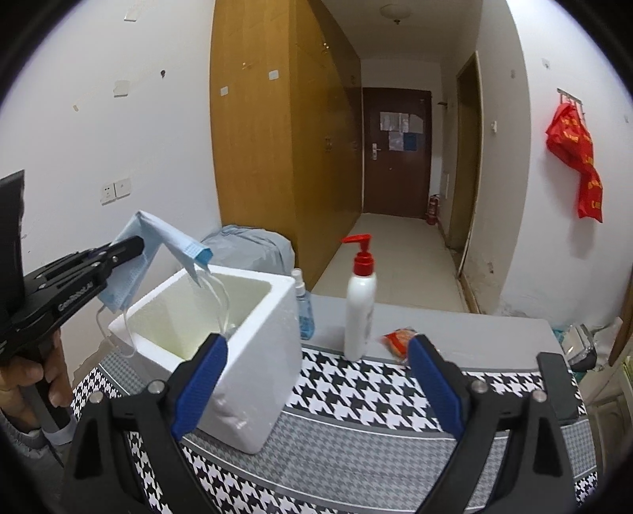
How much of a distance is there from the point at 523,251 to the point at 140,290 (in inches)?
80.08

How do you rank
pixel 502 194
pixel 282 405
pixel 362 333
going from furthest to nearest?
1. pixel 502 194
2. pixel 362 333
3. pixel 282 405

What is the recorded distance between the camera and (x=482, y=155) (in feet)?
4.566

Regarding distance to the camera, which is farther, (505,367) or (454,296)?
(454,296)

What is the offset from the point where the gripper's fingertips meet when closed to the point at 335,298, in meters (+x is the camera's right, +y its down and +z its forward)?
(0.038, 0.027, 0.392)

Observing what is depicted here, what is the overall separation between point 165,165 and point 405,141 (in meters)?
3.219

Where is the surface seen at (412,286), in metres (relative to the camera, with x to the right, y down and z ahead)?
(0.791, 0.146, 1.910)

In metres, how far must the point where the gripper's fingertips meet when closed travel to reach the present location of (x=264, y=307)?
0.123

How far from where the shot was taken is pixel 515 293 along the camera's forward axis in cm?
103.7

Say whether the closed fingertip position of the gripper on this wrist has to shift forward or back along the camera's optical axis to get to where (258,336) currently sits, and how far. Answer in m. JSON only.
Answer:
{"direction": "forward", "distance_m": 0.083}

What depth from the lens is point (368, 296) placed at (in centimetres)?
31.6

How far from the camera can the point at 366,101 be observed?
294.5 centimetres

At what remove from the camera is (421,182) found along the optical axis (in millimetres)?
3260

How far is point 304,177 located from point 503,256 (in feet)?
4.303

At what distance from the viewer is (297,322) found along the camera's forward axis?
310mm

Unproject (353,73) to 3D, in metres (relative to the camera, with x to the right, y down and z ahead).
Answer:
(0.474, -2.520, 2.333)

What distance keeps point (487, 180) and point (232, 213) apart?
1847mm

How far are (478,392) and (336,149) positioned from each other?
2290 millimetres

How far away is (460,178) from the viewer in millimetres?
2140

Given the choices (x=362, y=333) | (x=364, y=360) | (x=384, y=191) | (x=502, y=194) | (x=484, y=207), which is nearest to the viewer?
(x=362, y=333)

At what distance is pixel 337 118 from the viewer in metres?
1.932

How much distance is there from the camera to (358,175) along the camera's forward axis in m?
3.208

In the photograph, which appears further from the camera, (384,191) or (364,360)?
(384,191)

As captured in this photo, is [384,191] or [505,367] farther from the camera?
[384,191]

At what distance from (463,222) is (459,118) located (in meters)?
1.163

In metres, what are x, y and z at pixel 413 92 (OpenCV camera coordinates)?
(1.410, -2.596, 2.642)

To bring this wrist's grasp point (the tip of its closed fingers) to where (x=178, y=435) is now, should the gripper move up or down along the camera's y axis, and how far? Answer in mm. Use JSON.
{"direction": "down", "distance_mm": 17}
